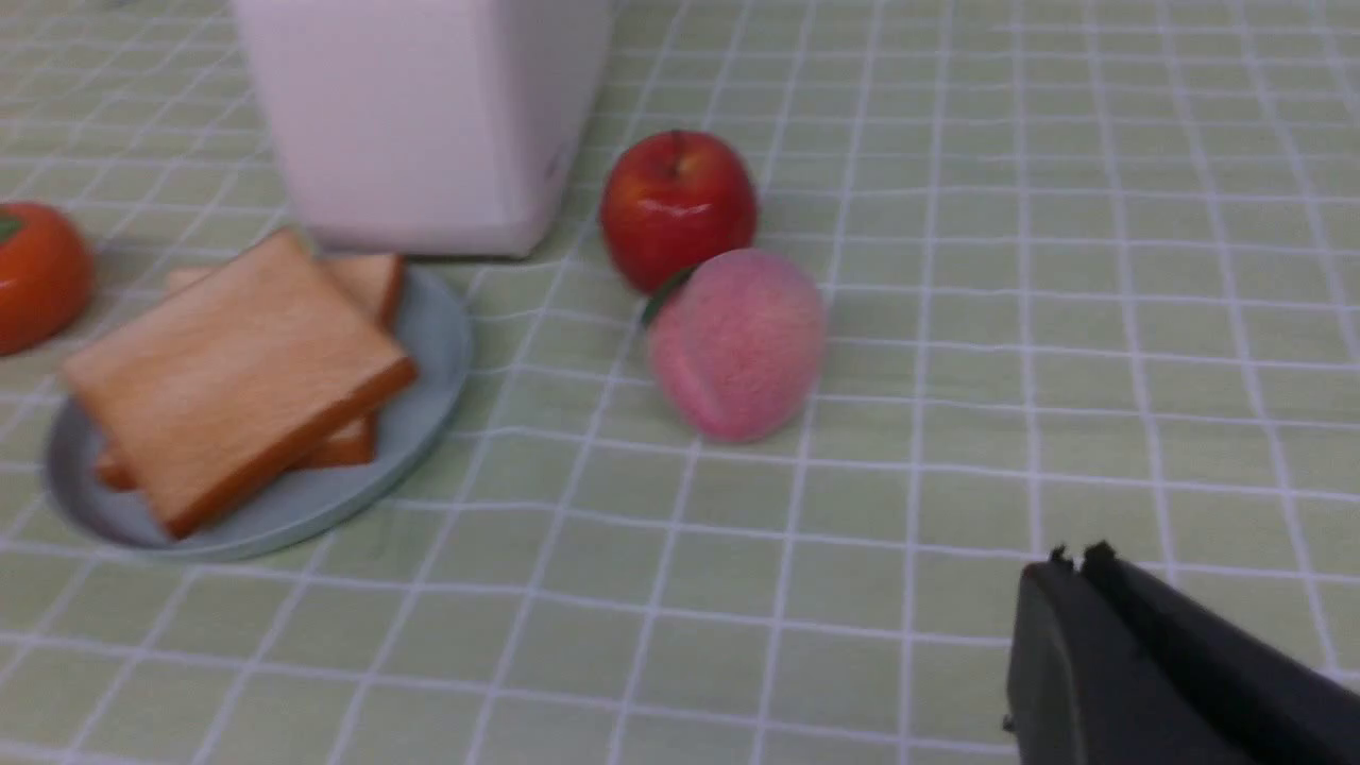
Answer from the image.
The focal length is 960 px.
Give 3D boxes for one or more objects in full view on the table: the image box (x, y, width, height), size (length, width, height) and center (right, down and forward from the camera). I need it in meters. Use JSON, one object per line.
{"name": "pink peach", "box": [648, 249, 179, 194], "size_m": [0.072, 0.052, 0.075], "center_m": [0.027, -0.006, 0.413]}

